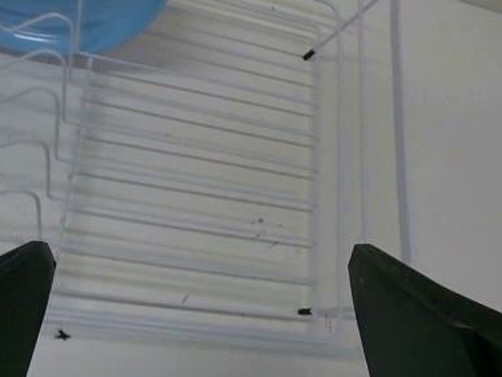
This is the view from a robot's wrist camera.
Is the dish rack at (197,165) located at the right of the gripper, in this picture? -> no
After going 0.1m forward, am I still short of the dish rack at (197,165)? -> yes
